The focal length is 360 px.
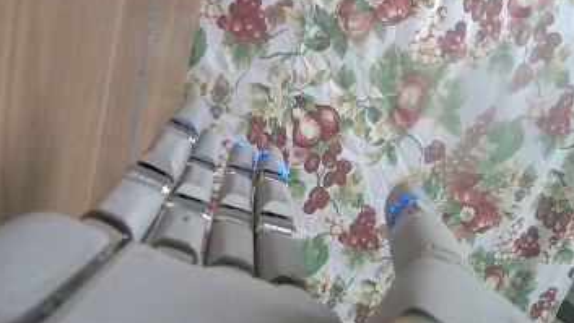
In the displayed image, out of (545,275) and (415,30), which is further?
(545,275)

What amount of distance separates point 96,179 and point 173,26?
217 millimetres

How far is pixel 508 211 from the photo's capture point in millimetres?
722

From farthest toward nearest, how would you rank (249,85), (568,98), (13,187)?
1. (568,98)
2. (249,85)
3. (13,187)

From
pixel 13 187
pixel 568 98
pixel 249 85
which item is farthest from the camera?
pixel 568 98

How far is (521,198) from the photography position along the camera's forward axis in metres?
0.719

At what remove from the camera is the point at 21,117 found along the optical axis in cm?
17.2

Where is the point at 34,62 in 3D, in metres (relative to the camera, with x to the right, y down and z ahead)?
(-0.120, -0.043, 0.174)

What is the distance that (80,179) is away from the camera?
255 mm

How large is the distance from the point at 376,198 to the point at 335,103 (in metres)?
0.187

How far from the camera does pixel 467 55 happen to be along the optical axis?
25.45 inches

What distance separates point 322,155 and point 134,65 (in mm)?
396

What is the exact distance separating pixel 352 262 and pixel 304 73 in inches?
13.69

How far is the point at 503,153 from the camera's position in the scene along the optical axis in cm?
69.3

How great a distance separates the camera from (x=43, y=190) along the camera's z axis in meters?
0.207

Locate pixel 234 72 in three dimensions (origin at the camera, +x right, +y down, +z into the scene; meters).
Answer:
(-0.087, -0.136, 0.613)

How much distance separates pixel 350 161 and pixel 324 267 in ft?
0.660

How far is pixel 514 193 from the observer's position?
2.346 ft

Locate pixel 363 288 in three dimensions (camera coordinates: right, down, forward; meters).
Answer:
(0.155, 0.239, 0.729)

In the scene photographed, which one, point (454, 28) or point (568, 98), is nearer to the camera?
point (454, 28)

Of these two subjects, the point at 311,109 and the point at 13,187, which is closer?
the point at 13,187

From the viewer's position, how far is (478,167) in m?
0.695

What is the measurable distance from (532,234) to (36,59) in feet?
2.821
